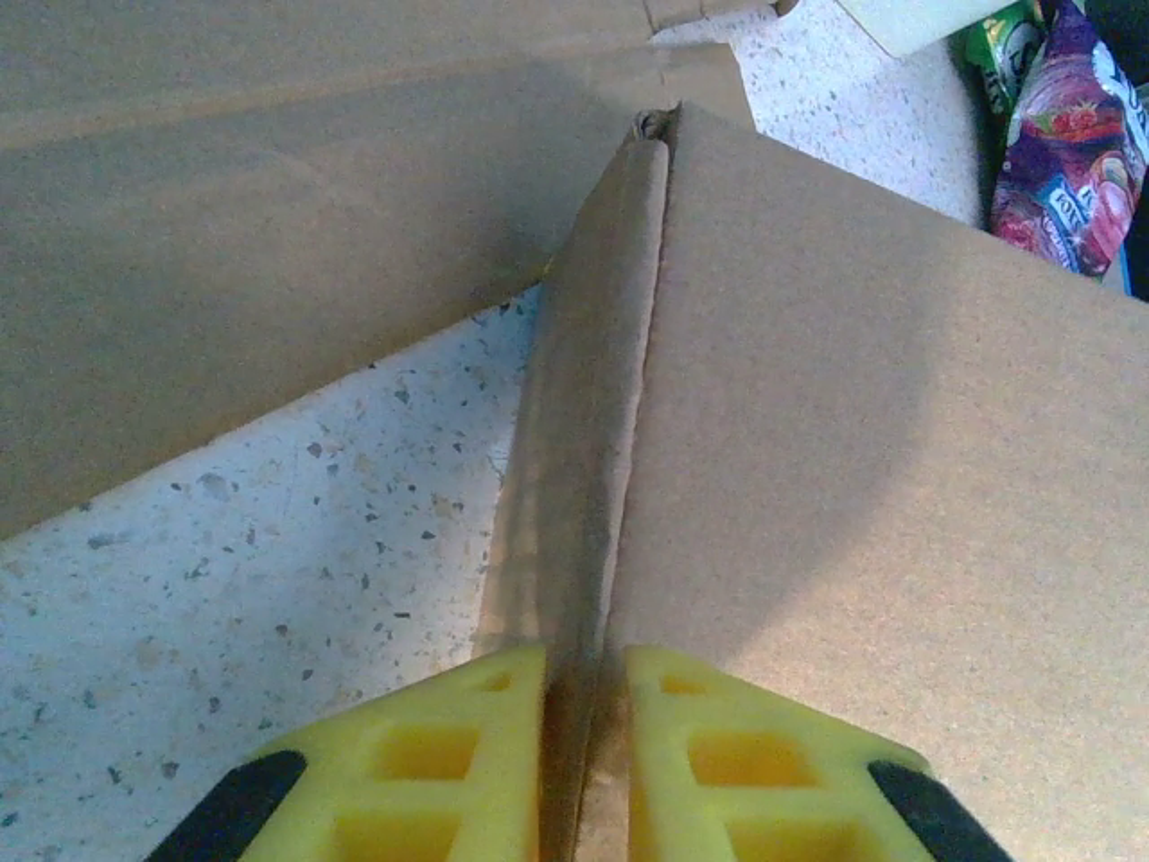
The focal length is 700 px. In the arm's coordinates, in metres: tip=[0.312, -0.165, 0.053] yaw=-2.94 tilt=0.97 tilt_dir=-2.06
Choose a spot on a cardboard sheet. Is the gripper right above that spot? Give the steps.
Cardboard sheet: at (880, 510)
Where the gripper would land: (583, 686)
Error right in the image ≈ 0.050 m
Error up in the image ≈ 0.026 m
Image right, in the arm's axes = (cos(yaw), sin(yaw)) = (cos(-2.94), sin(-2.94)) = (-0.980, -0.200)
Image up, in the arm's axes = (-sin(yaw), cos(yaw)) = (0.200, -0.980)
Move = error right × image right + error up × image up = 0.050 × (-0.980, -0.200) + 0.026 × (0.200, -0.980) = (-0.044, -0.035) m
Target = tip + move = (0.312, -0.165) + (-0.044, -0.035) = (0.268, -0.200) m
Distance to move = √((-0.044)² + (-0.035)²) = 0.056 m
Lined up (within 0.02 m)? 0.056 ≥ 0.02, so no
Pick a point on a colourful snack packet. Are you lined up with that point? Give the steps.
Colourful snack packet: at (1070, 178)
Where the gripper would land: (583, 686)
Error right in the image ≈ 0.326 m
Error up in the image ≈ 0.214 m
Image right, in the arm's axes = (cos(yaw), sin(yaw)) = (cos(-2.94), sin(-2.94)) = (-0.980, -0.200)
Image up, in the arm's axes = (-sin(yaw), cos(yaw)) = (0.200, -0.980)
Move = error right × image right + error up × image up = 0.326 × (-0.980, -0.200) + 0.214 × (0.200, -0.980) = (-0.277, -0.275) m
Target = tip + move = (0.312, -0.165) + (-0.277, -0.275) = (0.035, -0.440) m
Distance to move = √((-0.277)² + (-0.275)²) = 0.390 m
Lined up (within 0.02 m)? 0.390 ≥ 0.02, so no
